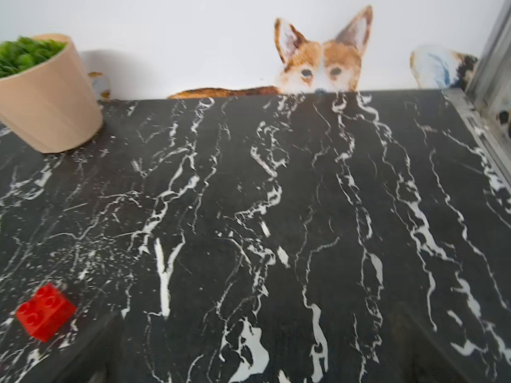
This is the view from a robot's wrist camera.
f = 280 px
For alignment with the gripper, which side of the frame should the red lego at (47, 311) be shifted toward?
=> Right.
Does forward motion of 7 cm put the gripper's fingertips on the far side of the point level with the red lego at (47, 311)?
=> No.
